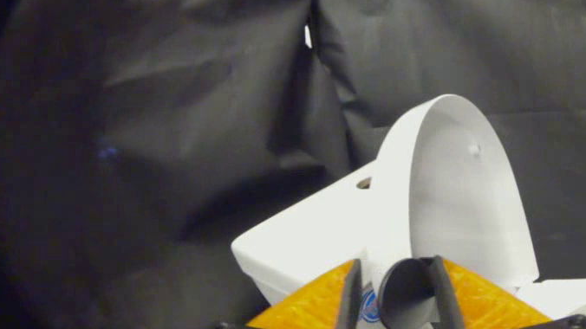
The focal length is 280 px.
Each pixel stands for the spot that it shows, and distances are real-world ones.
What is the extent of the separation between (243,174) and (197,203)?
70mm

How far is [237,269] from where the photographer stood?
325mm

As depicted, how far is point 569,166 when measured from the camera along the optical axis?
37.2 centimetres

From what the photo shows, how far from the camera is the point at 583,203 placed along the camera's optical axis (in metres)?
0.367

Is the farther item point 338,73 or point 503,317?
point 338,73

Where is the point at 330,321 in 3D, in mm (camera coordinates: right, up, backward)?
(8, -64, -88)

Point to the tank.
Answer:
(302, 237)

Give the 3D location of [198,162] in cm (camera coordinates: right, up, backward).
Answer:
(-11.0, 0.2, -31.3)

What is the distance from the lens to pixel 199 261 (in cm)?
30.2

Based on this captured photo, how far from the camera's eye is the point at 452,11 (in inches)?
16.63

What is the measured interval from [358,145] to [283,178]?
253 millimetres

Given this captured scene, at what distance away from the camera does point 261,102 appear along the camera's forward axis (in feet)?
1.255

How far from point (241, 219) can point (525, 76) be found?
0.564 meters

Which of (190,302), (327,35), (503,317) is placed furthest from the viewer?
(327,35)

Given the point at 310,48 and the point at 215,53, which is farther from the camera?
the point at 310,48

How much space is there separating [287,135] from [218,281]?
0.244 meters

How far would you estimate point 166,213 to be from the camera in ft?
0.952

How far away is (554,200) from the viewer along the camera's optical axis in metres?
0.410
